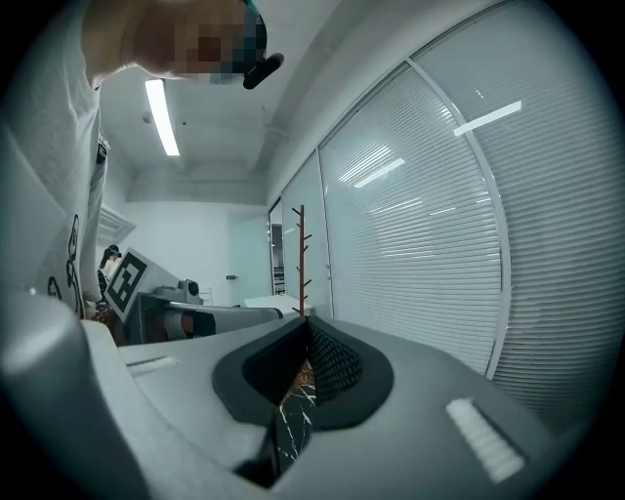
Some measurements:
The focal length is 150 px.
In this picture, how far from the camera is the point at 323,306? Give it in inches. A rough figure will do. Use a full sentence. In this image, the depth of the point at 323,306 is roughly 52 inches.
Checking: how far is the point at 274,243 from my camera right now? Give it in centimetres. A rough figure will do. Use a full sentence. The camera sees the point at 274,243 at a depth of 314 centimetres.
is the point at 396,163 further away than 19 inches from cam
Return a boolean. true
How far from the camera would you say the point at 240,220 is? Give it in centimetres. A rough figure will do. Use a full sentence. The estimated depth of the point at 240,220 from the camera is 289 centimetres.
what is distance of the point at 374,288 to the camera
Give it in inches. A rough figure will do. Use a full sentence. In this image, the depth of the point at 374,288 is roughly 34 inches.
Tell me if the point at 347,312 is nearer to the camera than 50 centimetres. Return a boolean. false
